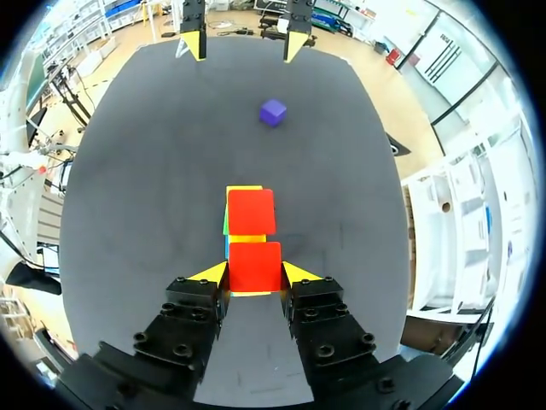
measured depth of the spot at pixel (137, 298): 7 inches
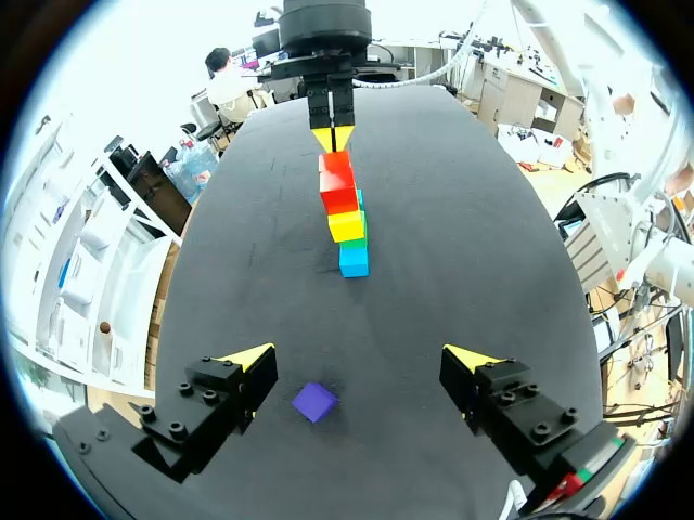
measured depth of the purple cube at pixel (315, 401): 7 inches
